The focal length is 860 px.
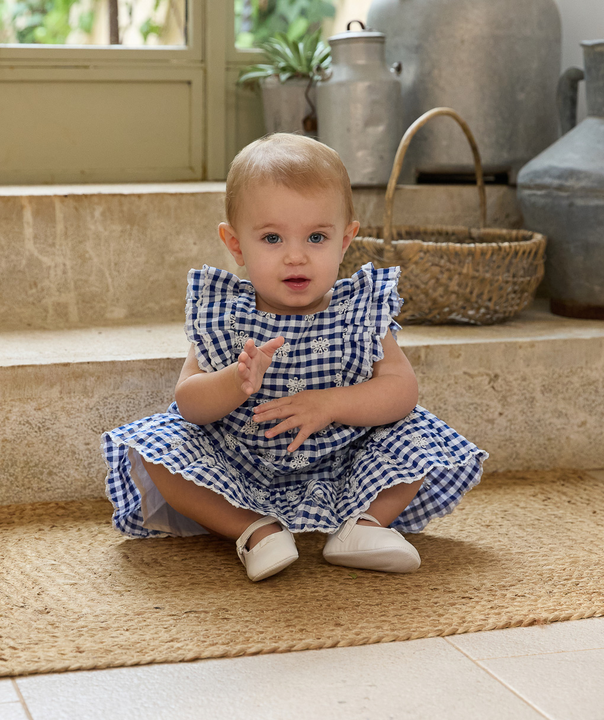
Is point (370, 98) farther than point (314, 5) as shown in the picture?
No

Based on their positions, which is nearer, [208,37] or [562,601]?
[562,601]

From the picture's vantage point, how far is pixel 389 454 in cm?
124

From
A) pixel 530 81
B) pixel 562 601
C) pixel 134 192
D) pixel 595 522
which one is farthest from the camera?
pixel 530 81

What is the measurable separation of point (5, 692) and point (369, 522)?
519mm

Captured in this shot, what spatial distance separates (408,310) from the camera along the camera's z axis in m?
1.76

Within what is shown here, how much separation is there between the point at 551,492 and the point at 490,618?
1.75 feet

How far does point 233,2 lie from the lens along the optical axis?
2342 mm

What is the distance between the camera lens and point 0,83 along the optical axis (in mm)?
2184

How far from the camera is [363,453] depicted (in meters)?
1.27

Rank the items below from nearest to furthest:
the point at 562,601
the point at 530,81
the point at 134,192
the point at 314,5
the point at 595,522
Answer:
the point at 562,601
the point at 595,522
the point at 134,192
the point at 530,81
the point at 314,5

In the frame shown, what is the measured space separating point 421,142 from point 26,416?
1274 mm

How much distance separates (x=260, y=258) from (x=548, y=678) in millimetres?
639

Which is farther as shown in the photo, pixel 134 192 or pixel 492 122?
pixel 492 122

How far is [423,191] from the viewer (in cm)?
209

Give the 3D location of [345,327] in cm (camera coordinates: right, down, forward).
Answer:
(6, -5, 127)

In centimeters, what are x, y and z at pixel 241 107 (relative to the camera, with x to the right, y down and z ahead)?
(-17, -70, 240)

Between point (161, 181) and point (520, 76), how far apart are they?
969mm

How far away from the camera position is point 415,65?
7.20 ft

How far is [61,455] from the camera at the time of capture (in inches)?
55.9

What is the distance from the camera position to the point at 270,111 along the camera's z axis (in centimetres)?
226

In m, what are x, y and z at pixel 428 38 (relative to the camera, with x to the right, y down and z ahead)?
(0.31, -0.80, 2.15)

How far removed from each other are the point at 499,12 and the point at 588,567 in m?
1.45
